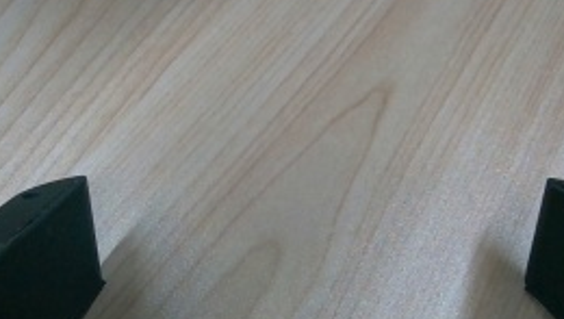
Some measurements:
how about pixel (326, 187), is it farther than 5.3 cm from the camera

yes

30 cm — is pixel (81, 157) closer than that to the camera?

yes

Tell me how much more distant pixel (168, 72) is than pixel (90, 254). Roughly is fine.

around 4 cm

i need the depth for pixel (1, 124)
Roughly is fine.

around 11 cm

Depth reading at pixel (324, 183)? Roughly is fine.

around 11 cm

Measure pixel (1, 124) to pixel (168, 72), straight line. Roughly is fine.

around 4 cm

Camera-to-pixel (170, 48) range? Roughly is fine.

around 13 cm

